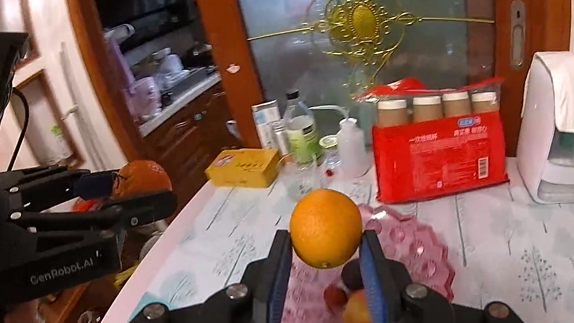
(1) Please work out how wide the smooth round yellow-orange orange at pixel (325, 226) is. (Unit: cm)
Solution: 3.0 centimetres
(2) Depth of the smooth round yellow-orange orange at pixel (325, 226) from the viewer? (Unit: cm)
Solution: 10.7 centimetres
